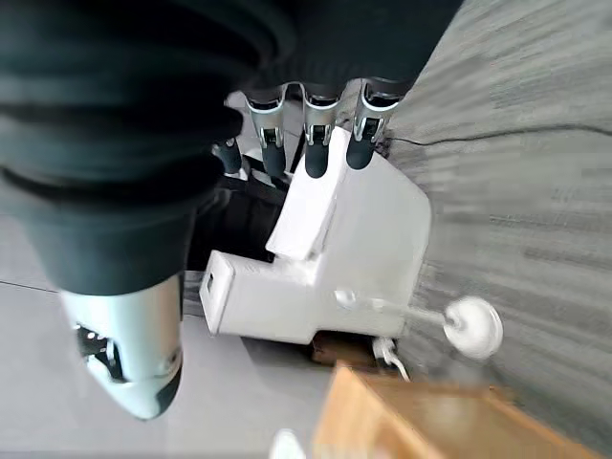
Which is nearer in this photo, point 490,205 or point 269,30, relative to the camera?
point 269,30

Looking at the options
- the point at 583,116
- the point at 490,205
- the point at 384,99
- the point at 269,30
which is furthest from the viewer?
the point at 490,205

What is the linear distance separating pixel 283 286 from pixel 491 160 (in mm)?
691

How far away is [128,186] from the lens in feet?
0.20

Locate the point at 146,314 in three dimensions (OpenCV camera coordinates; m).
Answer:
(-0.039, 0.019, 0.082)

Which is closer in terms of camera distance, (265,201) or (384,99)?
(384,99)

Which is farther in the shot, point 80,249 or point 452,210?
point 452,210

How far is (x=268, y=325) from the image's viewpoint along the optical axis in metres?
0.75

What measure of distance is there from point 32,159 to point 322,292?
0.77 metres

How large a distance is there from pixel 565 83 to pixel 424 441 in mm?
898

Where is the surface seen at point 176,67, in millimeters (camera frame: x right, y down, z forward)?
(-20, -31, 53)

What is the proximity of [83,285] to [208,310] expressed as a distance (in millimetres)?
728

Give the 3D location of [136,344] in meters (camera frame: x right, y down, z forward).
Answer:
(-0.044, 0.028, 0.085)

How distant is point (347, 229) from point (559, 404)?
1.836ft

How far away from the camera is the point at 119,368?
88 mm

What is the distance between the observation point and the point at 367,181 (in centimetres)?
80.2

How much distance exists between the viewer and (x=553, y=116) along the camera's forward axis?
728mm

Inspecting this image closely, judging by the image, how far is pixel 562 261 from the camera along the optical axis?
637 millimetres

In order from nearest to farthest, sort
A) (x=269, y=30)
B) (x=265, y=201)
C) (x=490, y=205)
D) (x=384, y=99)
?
(x=269, y=30) → (x=384, y=99) → (x=490, y=205) → (x=265, y=201)

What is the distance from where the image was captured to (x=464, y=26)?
108.4cm

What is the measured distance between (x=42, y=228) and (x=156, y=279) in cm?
2.7

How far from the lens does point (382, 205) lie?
2.734 ft

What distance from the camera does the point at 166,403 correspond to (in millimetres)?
106
